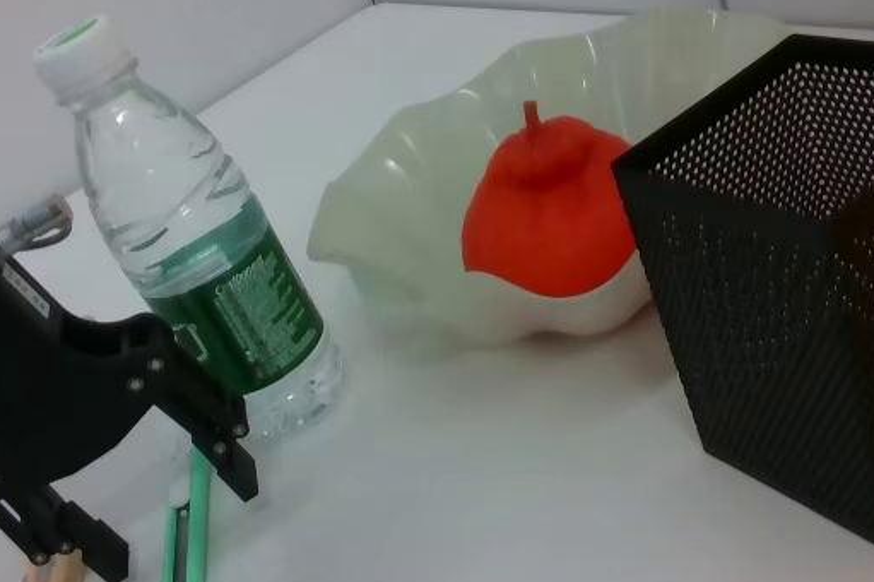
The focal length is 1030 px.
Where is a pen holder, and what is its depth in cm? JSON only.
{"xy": [753, 226], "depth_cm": 24.2}
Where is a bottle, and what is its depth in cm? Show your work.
Pixel: (178, 216)
Endpoints: (64, 32), (307, 421)
Size in pixels = √((307 - 64)² + (421 - 32)²) = 459 px
Actual size ≈ 17.8 cm
Distance from the camera = focal length × actual size / size in pixels = 1030 × 17.8 / 459 = 39.9 cm
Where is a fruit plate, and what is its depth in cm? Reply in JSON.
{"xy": [387, 221], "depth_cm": 48.6}
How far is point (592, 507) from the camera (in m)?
0.336
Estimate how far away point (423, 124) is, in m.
0.517
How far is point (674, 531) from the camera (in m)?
0.315
